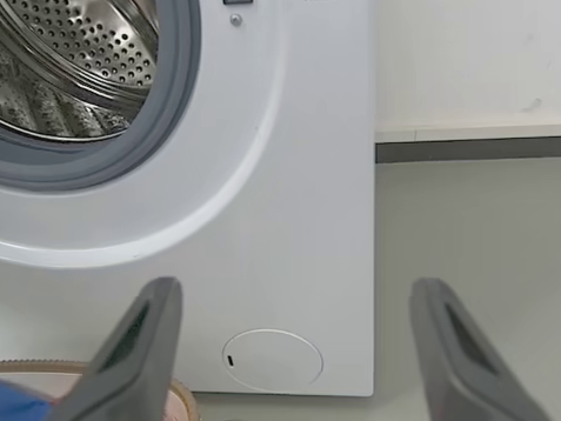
I want to know how far the spot at column 121, row 218 is from the camera. No need to be exact. Don't use digits.

Five hundred sixty-five millimetres

Compute the depth difference, the spot at column 498, row 101 minus the spot at column 18, row 271. No need to be exact. Don't use digits.

Four hundred fifty-nine millimetres

what depth is the spot at column 551, row 85 at
No need to be exact. Don't use digits.

One thousand thirty-two millimetres

what's the real distance the spot at column 426, row 189 to the spot at column 154, row 206
No need to be exact. Don't use digits.

Six hundred thirty-five millimetres

How far away does the spot at column 154, row 206 sit from the point where this was shot? No need to be exact. Don't use digits.

Five hundred fifty-four millimetres

From this vantage point, how far off is the spot at column 226, row 280? No need to be exact. Don't use digits.

Five hundred seventy-seven millimetres

Tell me how far it is between the spot at column 18, row 271 and the spot at column 121, row 218. No need to be exact. Don't use digits.

One hundred thirty-six millimetres

Estimate how far from the lens the spot at column 426, row 189 is. No need to be exact. Don't use digits.

One thousand sixty-one millimetres

